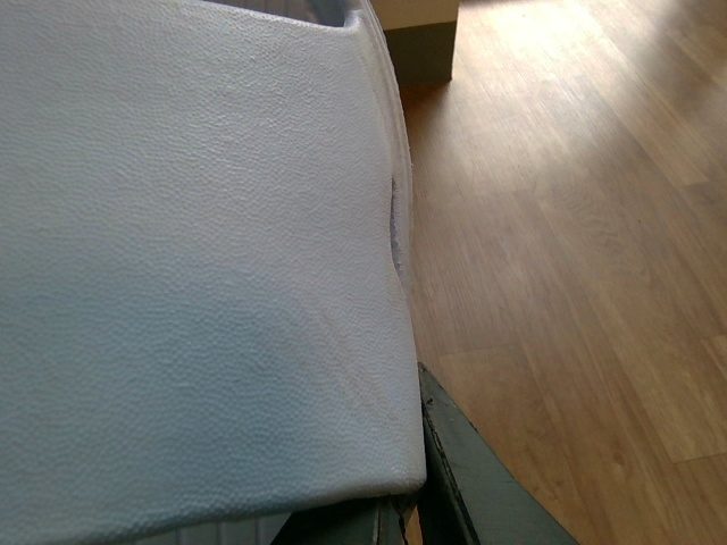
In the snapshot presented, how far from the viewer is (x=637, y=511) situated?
1.457 ft

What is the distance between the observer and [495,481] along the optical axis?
65 mm

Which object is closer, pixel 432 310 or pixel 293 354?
pixel 293 354

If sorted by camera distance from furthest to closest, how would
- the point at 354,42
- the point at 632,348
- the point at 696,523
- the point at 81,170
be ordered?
the point at 632,348, the point at 696,523, the point at 354,42, the point at 81,170

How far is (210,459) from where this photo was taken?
0.188ft

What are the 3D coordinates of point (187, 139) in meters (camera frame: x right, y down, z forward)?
(-0.025, -0.020, 0.064)

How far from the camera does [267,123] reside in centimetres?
6.9

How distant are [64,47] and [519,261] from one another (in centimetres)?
62.5

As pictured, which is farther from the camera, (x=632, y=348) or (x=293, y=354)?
(x=632, y=348)

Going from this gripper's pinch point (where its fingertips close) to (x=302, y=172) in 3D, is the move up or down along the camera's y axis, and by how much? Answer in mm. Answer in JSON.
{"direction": "up", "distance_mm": 39}

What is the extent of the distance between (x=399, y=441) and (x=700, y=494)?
1.778 feet

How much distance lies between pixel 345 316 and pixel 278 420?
0.70 inches

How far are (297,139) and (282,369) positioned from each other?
1.39 inches

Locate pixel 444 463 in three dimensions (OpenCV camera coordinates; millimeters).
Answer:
(12, 28, 67)

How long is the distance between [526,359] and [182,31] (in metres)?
0.544

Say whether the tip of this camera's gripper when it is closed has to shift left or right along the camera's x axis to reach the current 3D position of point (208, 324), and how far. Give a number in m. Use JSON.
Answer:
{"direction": "left", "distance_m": 0.028}

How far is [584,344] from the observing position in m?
0.552

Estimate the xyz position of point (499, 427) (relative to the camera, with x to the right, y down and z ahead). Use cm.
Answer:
(15.0, 16.6, 50.0)

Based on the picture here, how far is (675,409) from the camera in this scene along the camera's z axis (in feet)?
1.644

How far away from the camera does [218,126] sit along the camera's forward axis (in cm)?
6.6

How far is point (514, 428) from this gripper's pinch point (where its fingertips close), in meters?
0.451

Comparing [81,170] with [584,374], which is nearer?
[81,170]

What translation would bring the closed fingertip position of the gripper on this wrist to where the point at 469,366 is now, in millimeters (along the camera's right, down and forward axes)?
(119, 83, 442)

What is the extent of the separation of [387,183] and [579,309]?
57.2 centimetres

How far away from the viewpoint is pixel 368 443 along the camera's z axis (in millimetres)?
64

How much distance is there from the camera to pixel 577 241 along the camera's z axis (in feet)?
2.126

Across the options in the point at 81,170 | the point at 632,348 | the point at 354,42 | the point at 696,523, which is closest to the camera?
the point at 81,170
